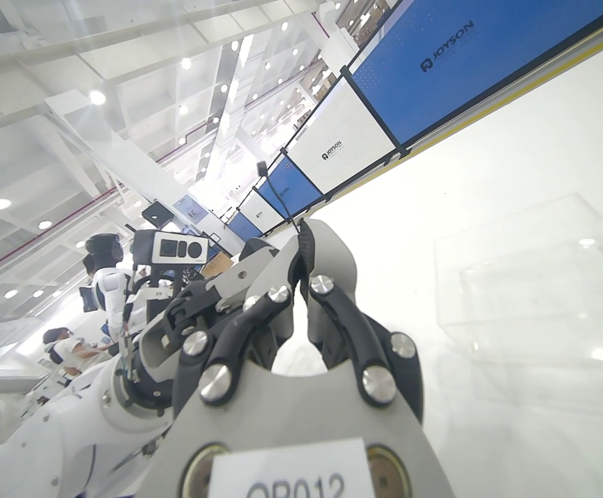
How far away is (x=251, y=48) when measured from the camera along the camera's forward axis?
583.1 cm

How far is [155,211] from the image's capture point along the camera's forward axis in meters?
4.639

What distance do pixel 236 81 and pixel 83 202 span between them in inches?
221.71

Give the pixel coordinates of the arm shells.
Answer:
(61,424)

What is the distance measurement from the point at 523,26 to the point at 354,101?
1.225 meters

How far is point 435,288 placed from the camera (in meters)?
0.221

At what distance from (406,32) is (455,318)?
7.710ft

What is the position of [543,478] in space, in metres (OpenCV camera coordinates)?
(0.114, 0.116, 0.099)

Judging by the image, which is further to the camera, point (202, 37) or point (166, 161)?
point (166, 161)

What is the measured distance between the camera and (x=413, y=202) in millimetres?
371

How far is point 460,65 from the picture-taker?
1.660 metres

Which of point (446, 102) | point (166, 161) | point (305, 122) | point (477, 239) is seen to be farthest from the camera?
point (166, 161)

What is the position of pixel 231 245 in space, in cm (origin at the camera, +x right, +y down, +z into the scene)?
(-174.5, 17.8, 501.5)

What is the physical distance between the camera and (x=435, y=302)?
210mm

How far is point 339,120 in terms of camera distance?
7.761 ft

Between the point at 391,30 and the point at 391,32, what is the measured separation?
0.40 inches

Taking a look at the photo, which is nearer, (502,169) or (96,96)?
(502,169)

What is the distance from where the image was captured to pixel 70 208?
5825 millimetres
